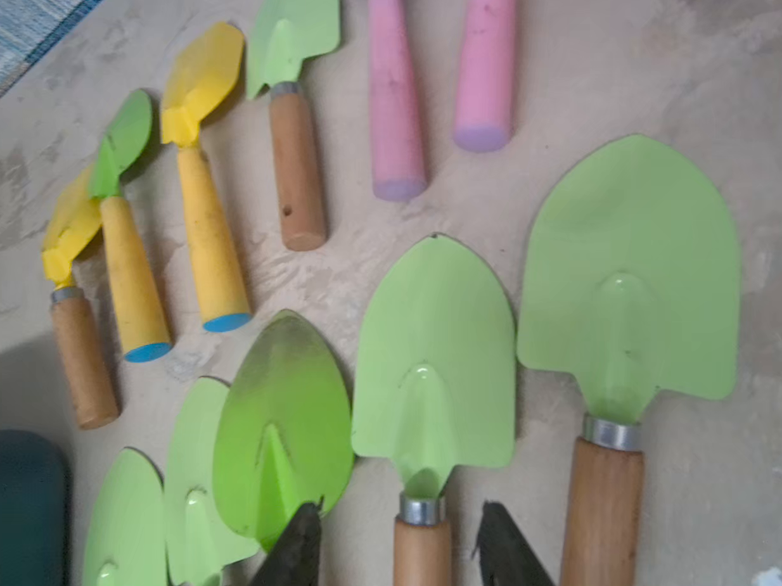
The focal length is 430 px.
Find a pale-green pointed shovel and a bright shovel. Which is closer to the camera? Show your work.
Pale-green pointed shovel: at (435, 400), depth ≈ 17.8 cm
Bright shovel: at (295, 33), depth ≈ 24.9 cm
Depths: 17.8 < 24.9
Closer: pale-green pointed shovel
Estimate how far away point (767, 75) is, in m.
0.16
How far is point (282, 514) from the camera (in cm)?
19.1
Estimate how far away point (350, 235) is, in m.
0.23
